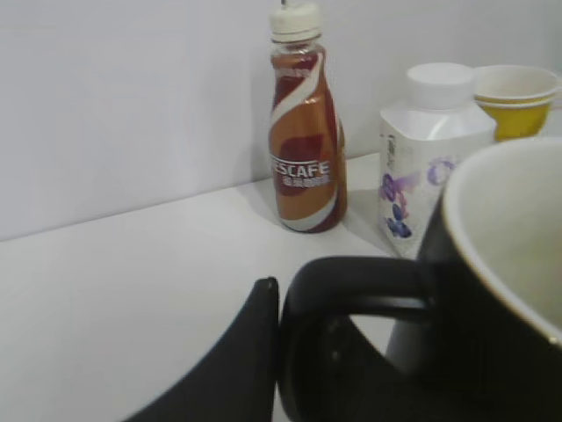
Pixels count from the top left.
### Depth to point (x=93, y=98), please. [millimeters] A rough figure will do. Tell me briefly.
334 millimetres.

### What distance is point (x=307, y=40) from the camera at? [millimeters] A rough figure will do. Tell me briefly.
Roughly 267 millimetres from the viewpoint.

### Range to point (x=368, y=98)? [millimeters] A rough figure will do. Answer in a sentence.
It's about 403 millimetres away.

### Depth order question: does point (x=371, y=52) come after point (x=336, y=376) going away from the camera?
Yes

### depth from camera for point (x=125, y=129)
[millimeters] A rough figure will do. Tell me briefly.
Maybe 353 millimetres.

### camera to point (x=49, y=90) distance pls
[millimeters] A rough figure will do. Tell me briefly.
323 millimetres, roughly.

